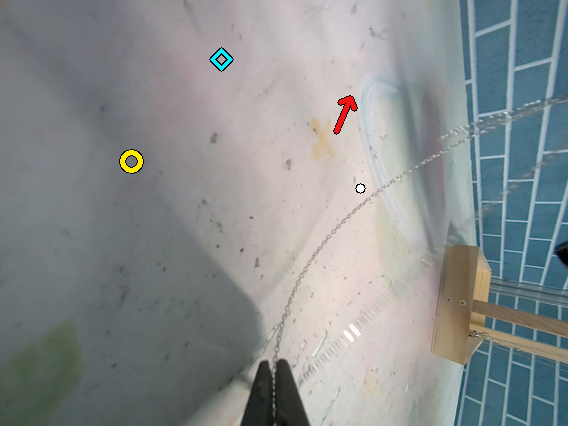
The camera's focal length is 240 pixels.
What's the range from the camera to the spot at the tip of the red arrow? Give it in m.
0.142 m.
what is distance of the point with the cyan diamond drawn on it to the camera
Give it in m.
0.081 m.
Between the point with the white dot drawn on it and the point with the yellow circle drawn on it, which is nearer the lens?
The point with the yellow circle drawn on it.
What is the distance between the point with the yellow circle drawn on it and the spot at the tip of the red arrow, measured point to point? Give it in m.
0.121 m.
